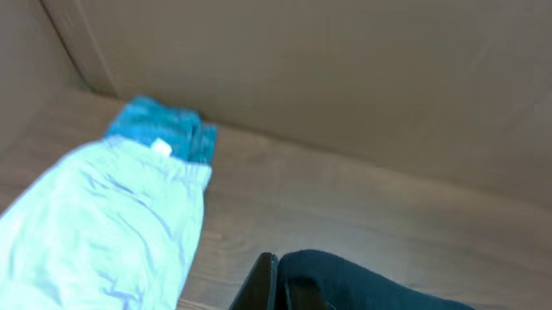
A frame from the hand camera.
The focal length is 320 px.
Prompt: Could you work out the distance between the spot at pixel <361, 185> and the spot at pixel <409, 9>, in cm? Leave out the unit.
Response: 36.9

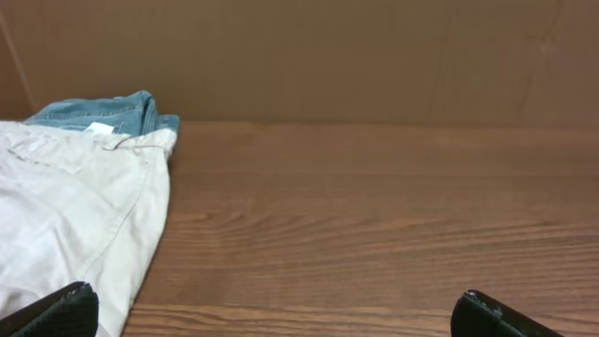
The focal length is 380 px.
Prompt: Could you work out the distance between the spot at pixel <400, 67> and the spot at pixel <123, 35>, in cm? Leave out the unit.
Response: 42.9

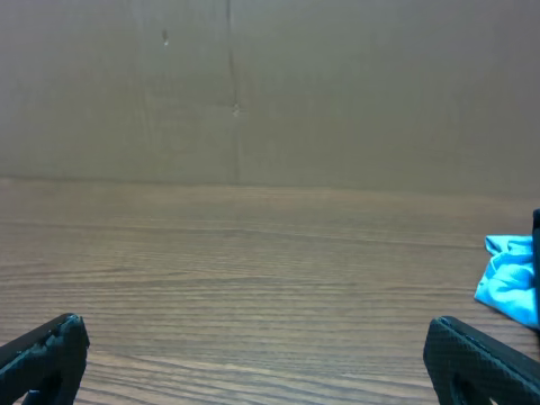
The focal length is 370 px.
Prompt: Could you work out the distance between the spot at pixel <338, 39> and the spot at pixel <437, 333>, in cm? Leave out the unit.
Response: 51.5

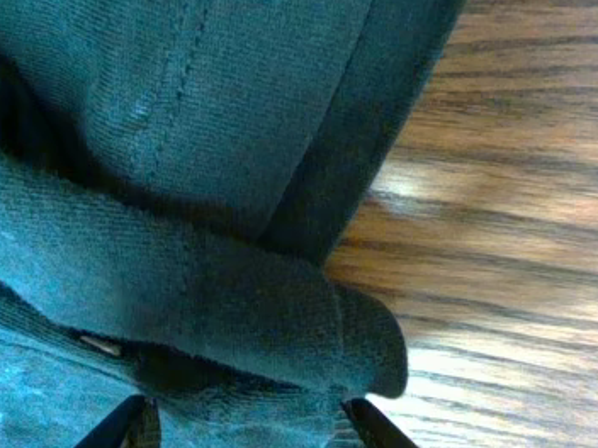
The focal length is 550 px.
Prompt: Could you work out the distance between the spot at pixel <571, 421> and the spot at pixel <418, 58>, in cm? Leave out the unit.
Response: 7.7

